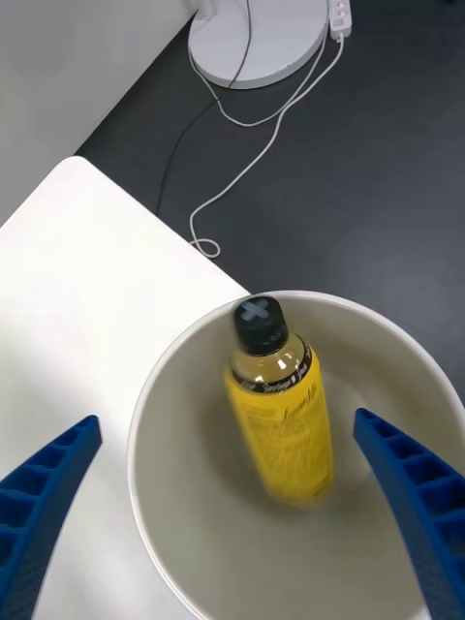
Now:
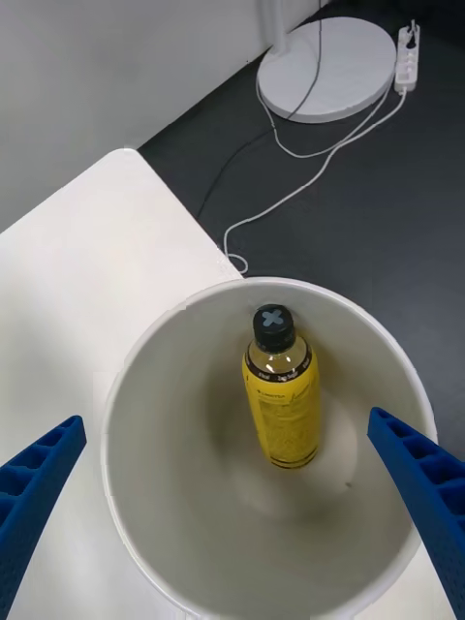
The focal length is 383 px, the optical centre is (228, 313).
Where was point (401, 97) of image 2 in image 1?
[339, 44]
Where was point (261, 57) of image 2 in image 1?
[188, 25]
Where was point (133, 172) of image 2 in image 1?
[87, 183]
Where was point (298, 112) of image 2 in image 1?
[238, 79]
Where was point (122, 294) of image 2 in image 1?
[105, 314]
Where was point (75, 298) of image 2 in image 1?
[57, 328]
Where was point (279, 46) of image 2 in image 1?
[205, 10]
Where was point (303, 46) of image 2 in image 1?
[230, 6]
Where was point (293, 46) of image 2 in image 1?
[219, 8]
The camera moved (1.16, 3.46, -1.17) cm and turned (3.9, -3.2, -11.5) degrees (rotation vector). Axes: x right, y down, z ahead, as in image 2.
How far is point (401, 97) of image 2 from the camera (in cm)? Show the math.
Same point in image 1: (339, 44)
Lens distortion: too large to triangulate
Depth ≈ 146.7 cm
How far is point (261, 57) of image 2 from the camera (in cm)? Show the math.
Same point in image 1: (188, 25)
Lens distortion: too large to triangulate
Depth ≈ 174.2 cm
